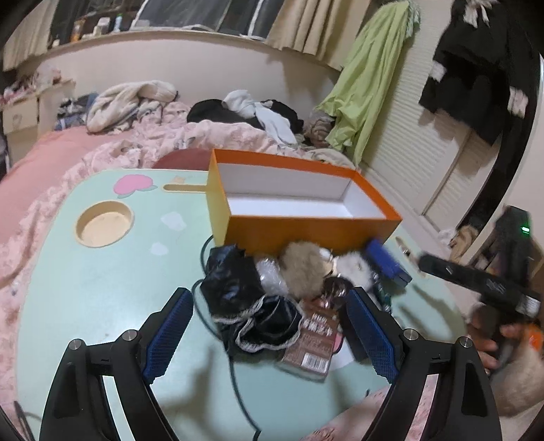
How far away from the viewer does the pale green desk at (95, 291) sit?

13.9 centimeters

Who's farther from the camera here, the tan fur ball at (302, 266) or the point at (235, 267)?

The tan fur ball at (302, 266)

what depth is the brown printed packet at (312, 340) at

15.1 centimeters

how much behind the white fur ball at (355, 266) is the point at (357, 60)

62.5 centimeters

